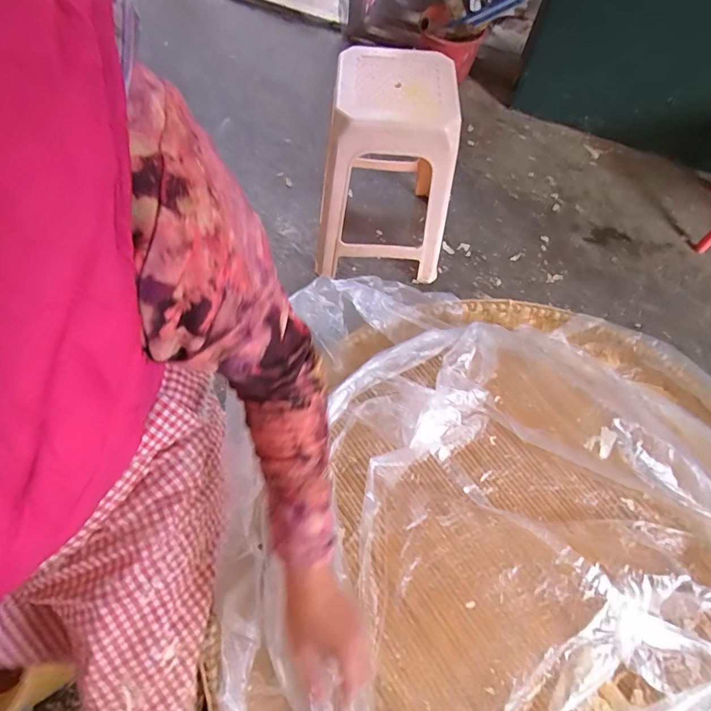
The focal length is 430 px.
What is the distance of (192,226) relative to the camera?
0.199 metres

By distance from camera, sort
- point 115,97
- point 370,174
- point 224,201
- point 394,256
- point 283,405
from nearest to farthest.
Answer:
1. point 115,97
2. point 224,201
3. point 283,405
4. point 394,256
5. point 370,174

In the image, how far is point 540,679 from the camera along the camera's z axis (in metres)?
0.473

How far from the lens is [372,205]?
1.370 meters

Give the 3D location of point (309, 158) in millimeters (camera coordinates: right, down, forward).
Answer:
(-157, -682, 1483)

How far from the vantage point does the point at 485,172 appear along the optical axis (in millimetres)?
1466

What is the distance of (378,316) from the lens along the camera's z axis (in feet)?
2.138

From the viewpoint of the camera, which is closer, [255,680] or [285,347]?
[285,347]

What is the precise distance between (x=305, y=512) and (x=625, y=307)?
1144 mm

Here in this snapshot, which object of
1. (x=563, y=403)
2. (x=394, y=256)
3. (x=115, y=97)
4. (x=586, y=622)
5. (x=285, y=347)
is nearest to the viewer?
(x=115, y=97)

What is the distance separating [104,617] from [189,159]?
1.387ft

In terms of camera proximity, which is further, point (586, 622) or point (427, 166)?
point (427, 166)

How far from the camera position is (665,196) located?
55.99 inches

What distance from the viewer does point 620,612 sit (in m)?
0.497

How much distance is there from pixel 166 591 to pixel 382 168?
1229mm

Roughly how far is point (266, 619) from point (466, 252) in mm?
1104

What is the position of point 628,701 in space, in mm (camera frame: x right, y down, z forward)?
(312, 394, 489)

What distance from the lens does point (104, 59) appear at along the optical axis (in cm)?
14.6

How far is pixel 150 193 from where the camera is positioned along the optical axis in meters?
0.184

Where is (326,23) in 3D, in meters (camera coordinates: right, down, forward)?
(-0.125, -1.449, 1.872)

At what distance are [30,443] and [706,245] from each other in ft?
5.374

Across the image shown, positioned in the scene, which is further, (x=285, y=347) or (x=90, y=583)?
(x=90, y=583)

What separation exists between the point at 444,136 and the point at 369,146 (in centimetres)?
15.3
